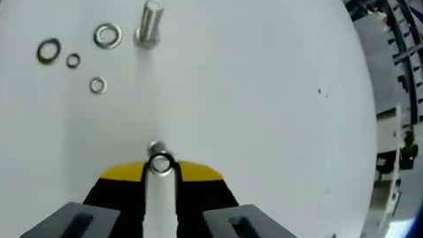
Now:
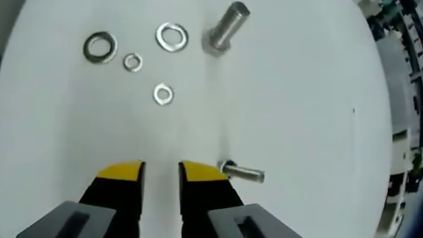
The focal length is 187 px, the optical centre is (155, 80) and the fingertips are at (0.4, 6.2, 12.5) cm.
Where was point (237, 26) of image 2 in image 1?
[156, 21]
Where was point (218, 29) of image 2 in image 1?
[142, 25]
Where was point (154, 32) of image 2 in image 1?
[93, 32]
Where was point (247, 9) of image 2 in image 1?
[159, 5]
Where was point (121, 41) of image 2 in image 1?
[66, 44]
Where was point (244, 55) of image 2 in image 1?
[179, 46]
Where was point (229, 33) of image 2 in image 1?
[153, 28]
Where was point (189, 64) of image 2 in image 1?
[121, 58]
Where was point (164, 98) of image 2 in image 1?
[99, 90]
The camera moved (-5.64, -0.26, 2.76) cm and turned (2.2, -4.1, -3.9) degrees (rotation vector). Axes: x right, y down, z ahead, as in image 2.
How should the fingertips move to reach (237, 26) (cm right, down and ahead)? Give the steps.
In image 1: (156, 21)
Lens distortion: too large to triangulate
Depth ≈ 15.1 cm
Right of the camera ≈ 7.3 cm
Down from the camera ≈ -4.8 cm
Offset = (right, down, depth) − fingertips = (7.3, -4.8, 15.1) − (0.4, 6.2, 12.5) = (6.9, -11.0, 2.6) cm
Between the fingers? no
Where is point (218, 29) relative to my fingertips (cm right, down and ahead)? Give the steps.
In image 1: (142, 25)
Lens distortion: too large to triangulate
Depth ≈ 16.8 cm
Right of the camera ≈ 6.1 cm
Down from the camera ≈ -4.9 cm
Offset = (right, down, depth) − fingertips = (6.1, -4.9, 16.8) − (0.4, 6.2, 12.5) = (5.7, -11.1, 4.3) cm
Between the fingers? no
